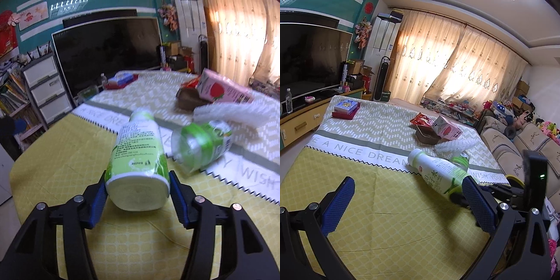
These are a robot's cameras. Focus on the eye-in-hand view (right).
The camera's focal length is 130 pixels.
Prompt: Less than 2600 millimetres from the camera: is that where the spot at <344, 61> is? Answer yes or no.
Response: Yes.

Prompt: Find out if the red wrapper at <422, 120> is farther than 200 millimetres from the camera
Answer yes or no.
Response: Yes.

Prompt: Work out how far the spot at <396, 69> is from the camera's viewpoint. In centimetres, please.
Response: About 258.3 centimetres from the camera.

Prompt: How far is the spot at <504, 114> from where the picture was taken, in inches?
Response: Looks like 83.5 inches.

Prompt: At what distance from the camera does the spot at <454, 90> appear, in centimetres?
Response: Estimated at 272.5 centimetres.

